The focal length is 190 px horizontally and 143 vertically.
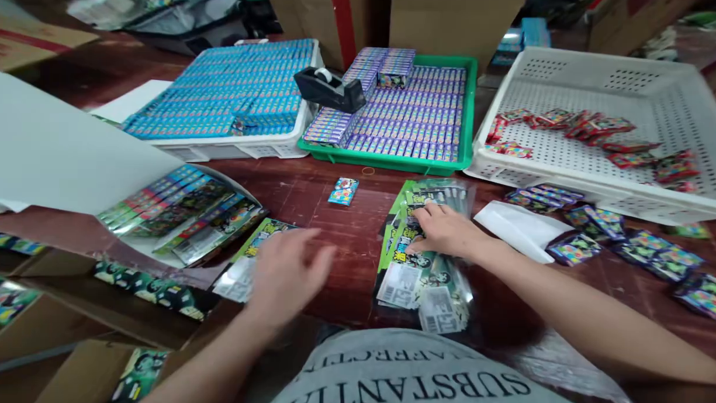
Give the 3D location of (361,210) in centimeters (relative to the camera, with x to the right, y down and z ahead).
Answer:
(1.0, 2.5, 41.4)

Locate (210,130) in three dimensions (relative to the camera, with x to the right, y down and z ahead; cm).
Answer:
(-32.8, -21.2, 44.0)

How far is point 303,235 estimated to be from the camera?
0.882 feet

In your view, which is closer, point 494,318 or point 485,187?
point 494,318

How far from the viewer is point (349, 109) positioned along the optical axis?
0.417 metres

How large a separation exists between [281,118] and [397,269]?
0.520m

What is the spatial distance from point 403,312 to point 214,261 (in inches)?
15.42

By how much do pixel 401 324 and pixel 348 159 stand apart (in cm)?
43.5

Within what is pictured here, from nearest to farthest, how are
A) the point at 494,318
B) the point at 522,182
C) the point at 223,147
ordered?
the point at 494,318 → the point at 522,182 → the point at 223,147

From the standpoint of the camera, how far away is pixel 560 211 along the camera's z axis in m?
0.361

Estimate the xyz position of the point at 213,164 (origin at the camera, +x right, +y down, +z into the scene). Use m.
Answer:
(-0.380, -0.129, 0.523)

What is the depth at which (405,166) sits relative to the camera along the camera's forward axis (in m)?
0.406

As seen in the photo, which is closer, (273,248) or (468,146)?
(273,248)

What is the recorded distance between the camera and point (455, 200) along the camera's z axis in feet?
1.282

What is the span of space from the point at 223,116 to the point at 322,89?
0.252 meters

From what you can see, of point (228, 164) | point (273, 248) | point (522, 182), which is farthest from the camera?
point (228, 164)

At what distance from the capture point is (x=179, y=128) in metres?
0.451

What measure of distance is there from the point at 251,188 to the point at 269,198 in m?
0.066

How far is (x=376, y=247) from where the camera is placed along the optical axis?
0.372 meters

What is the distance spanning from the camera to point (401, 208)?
39.6 cm

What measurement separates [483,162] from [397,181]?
186 millimetres

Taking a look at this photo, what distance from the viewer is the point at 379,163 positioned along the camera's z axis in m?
0.416

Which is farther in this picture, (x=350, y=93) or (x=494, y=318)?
(x=350, y=93)
